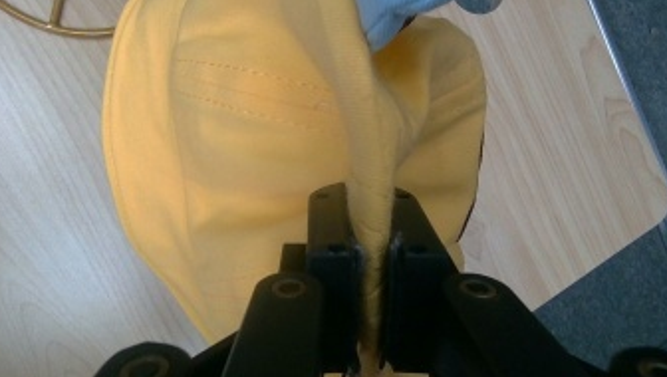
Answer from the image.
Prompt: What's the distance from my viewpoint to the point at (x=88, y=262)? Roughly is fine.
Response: 11 in.

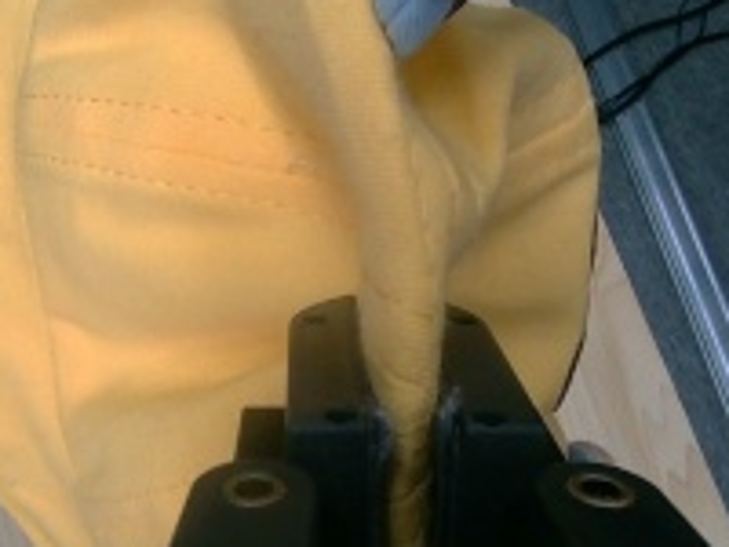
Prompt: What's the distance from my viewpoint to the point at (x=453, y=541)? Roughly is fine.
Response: 3 in.

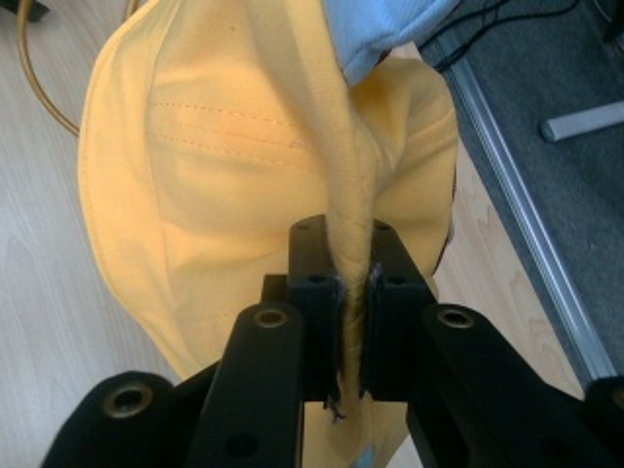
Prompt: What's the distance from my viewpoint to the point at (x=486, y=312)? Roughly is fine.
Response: 18 in.

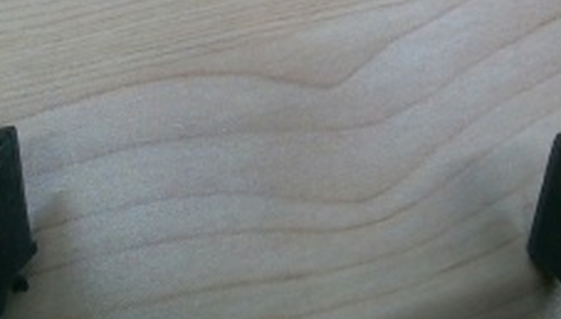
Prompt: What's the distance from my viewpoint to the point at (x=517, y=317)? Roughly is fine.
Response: 4 in.

